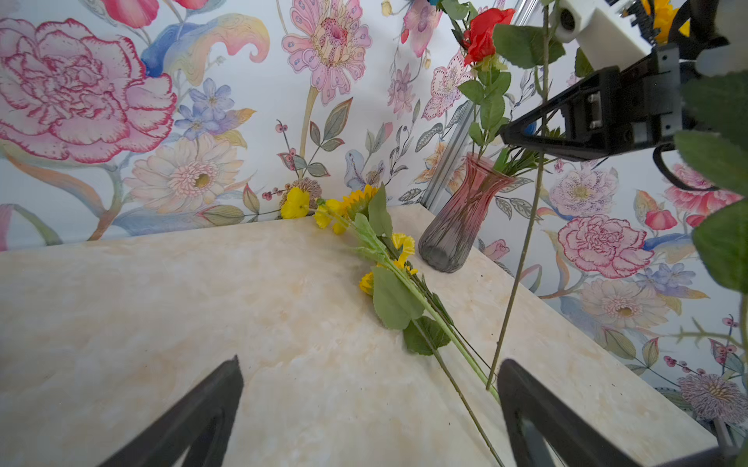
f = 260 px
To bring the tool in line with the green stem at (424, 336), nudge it right.
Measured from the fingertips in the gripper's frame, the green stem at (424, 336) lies 0.074 m to the right, 0.196 m down and 0.192 m forward.
